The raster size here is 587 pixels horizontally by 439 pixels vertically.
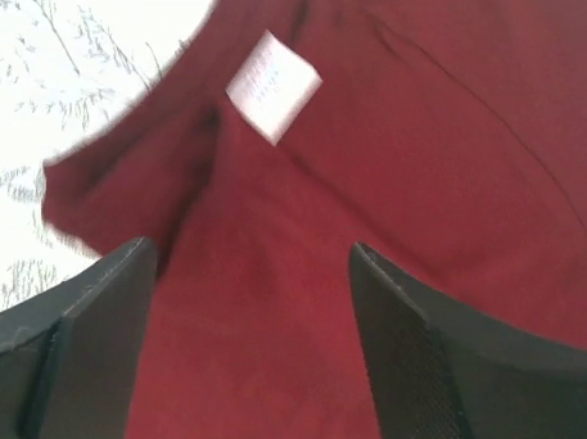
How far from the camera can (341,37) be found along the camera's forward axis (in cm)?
21.1

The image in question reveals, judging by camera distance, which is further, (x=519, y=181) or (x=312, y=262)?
(x=519, y=181)

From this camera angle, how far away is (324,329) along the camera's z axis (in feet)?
0.859

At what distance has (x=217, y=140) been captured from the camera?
0.693 feet

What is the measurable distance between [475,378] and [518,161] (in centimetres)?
21.9

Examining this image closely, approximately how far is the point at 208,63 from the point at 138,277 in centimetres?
10.5

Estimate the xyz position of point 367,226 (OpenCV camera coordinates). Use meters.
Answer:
(0.036, 0.003, 0.249)

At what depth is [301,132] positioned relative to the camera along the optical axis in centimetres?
22.2

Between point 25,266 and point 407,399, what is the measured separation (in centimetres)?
17.8

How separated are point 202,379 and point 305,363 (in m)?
0.054

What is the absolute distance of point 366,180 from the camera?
0.240 m

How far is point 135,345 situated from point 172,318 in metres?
0.109

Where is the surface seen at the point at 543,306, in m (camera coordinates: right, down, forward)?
(0.143, 0.049, 0.303)

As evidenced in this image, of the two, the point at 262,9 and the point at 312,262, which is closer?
the point at 262,9

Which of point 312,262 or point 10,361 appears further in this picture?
point 312,262

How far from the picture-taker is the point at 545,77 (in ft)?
0.811

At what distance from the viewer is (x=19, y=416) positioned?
0.215 ft

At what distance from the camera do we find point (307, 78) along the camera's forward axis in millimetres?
187

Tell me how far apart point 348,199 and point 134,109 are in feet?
0.347

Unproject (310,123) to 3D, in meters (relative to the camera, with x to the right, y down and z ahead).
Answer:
(0.007, -0.042, 0.222)

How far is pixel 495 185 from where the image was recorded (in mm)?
262

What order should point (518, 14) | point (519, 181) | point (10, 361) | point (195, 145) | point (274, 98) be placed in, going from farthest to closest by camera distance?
point (519, 181) → point (518, 14) → point (195, 145) → point (274, 98) → point (10, 361)

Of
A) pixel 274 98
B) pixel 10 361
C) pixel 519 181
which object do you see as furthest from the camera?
pixel 519 181
